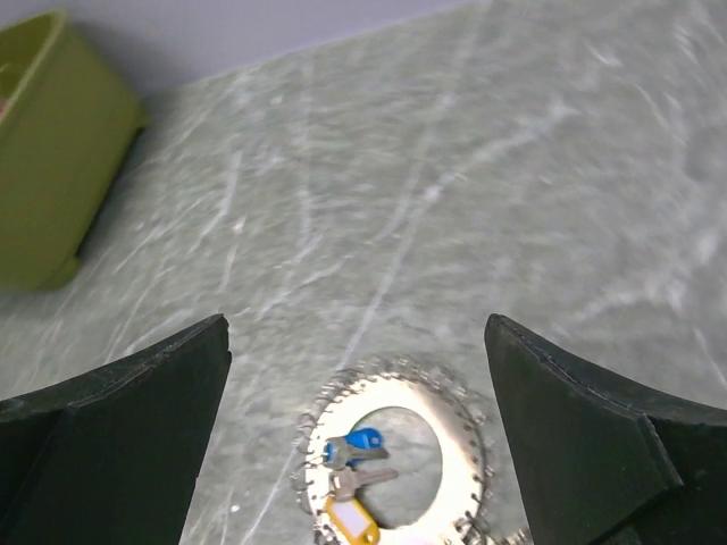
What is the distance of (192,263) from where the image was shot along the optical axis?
0.526 metres

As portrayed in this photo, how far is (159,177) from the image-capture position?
634 millimetres

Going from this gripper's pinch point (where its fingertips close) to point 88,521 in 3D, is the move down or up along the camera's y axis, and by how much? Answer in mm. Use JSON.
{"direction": "down", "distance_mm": 26}

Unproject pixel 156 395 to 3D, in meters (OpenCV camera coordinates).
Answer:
(-0.048, 0.028, 0.100)

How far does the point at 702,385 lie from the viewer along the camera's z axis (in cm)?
28.4

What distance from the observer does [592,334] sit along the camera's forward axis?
12.72 inches

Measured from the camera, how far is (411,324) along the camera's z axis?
383mm

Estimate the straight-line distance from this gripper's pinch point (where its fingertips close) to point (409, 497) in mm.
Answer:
231

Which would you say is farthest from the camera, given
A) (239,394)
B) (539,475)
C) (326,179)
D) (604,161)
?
(326,179)

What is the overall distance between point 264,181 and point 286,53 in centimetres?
22.8

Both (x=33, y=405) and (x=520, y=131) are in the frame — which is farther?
(x=520, y=131)

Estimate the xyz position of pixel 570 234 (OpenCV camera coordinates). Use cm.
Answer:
(16.2, -2.9, 36.1)

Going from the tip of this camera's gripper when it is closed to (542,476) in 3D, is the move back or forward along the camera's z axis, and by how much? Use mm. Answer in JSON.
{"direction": "back", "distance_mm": 47}

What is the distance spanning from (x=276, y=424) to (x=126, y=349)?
0.766 feet

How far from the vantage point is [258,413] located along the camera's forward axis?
40.4 cm

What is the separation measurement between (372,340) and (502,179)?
0.617ft

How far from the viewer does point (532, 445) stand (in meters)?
0.109

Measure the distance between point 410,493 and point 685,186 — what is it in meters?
0.313

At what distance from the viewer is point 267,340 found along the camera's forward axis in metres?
0.436

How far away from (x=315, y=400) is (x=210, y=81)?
0.549 meters

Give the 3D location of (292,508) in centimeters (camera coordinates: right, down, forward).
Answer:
(-6.3, 19.0, 35.4)

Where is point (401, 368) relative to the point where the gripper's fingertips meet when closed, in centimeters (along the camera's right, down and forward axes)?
(3.0, 6.3, 22.0)

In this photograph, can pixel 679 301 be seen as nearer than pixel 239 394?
Yes

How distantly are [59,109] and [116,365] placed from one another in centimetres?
62.6

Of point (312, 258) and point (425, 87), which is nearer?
point (312, 258)

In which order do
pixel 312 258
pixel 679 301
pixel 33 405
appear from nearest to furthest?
pixel 33 405 < pixel 679 301 < pixel 312 258

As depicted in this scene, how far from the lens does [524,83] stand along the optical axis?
0.447 m
